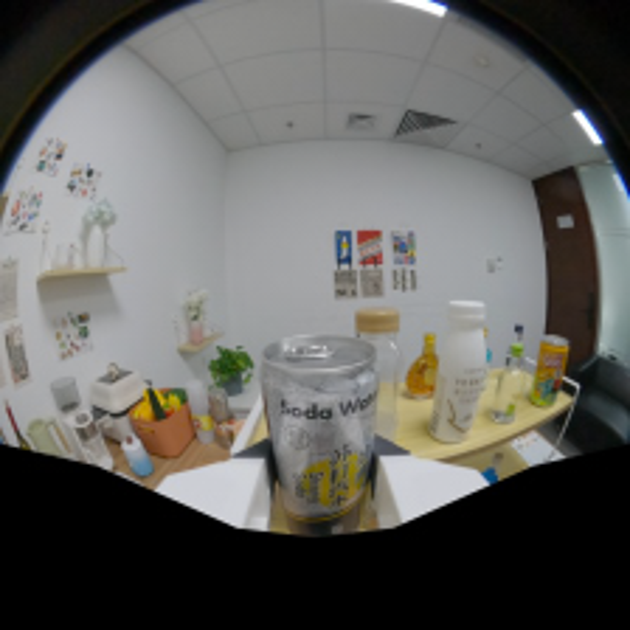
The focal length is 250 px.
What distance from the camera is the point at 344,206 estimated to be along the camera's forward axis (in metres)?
1.900

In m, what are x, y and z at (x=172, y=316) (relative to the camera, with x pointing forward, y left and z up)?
(1.229, 0.805, 0.002)

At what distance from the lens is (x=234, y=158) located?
1.860 meters

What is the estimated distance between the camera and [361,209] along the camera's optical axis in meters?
1.897

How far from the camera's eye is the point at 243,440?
21.0cm

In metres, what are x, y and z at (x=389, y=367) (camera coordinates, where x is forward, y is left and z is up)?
(0.199, -0.063, -0.043)

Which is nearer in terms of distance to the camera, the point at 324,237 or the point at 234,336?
the point at 324,237

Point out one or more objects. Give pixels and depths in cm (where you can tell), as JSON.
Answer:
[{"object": "potted plant", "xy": [229, 372], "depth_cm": 134.4}, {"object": "tall white bottle", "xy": [462, 369], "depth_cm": 19.4}, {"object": "silver soda water can", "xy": [322, 428]}, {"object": "orange can", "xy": [549, 369]}, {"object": "amber bottle", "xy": [423, 369], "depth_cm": 31.2}, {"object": "yellow table", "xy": [485, 434], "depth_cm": 20.3}]

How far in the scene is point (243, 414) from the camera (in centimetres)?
125.1

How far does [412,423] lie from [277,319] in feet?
6.098

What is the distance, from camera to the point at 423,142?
1.714m

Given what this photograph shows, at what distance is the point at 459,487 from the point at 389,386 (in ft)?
0.483

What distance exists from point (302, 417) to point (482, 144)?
271.5cm

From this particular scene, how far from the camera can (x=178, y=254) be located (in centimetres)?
127.1

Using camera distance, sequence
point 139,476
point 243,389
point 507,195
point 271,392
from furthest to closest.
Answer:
point 507,195, point 243,389, point 139,476, point 271,392

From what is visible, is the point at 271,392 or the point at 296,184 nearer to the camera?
the point at 271,392

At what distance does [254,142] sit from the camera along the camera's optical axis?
1.738 metres

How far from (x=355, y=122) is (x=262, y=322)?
1.905 m
